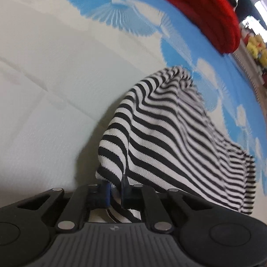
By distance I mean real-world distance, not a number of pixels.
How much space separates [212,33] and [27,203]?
3.212 ft

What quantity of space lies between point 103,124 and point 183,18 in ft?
2.483

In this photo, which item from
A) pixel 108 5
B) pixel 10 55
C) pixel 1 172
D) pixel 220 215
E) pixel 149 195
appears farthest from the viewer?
pixel 108 5

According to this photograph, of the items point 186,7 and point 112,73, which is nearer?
point 112,73

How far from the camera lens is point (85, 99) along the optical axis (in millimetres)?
239

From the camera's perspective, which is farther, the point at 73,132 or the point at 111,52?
the point at 111,52

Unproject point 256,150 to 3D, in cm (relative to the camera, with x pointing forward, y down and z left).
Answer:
(77.0, 9.1, -72.9)

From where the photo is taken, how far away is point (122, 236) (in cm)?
5.4

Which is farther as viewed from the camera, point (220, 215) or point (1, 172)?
point (1, 172)

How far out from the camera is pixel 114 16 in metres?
0.339

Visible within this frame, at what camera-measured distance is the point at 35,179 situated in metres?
0.169

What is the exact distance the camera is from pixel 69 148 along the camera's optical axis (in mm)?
206

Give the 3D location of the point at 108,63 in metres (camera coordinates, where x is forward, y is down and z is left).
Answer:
(0.285, -0.131, 0.044)

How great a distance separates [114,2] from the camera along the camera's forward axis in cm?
36.2

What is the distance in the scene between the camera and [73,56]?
24.5 centimetres

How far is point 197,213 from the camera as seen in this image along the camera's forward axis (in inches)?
2.65

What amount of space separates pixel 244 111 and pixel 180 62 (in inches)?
23.31

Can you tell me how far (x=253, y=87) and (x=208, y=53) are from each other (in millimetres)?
1064

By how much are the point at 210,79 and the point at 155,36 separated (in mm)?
280

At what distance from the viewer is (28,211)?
0.059 meters

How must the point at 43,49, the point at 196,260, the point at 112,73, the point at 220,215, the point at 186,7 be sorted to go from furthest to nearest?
the point at 186,7 → the point at 112,73 → the point at 43,49 → the point at 220,215 → the point at 196,260

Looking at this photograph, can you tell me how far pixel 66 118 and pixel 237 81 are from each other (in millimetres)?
1036

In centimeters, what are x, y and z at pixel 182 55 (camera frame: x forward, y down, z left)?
(47.1, -24.8, -16.1)
